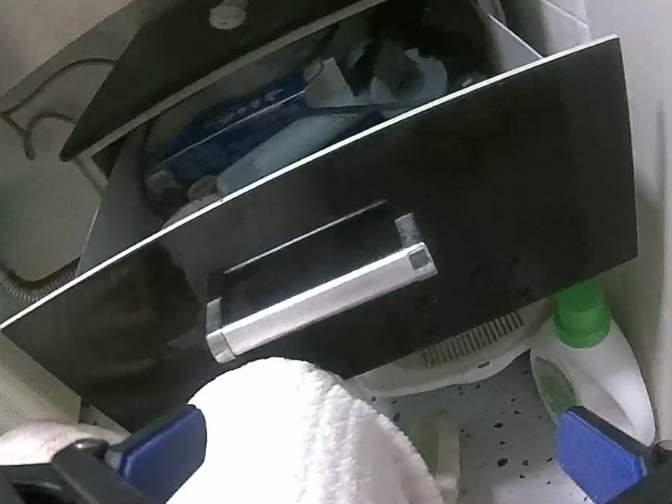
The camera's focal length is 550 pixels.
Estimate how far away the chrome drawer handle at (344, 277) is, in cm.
31.3
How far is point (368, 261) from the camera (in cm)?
29.8
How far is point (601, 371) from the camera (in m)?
0.546
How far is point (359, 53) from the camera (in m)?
0.515
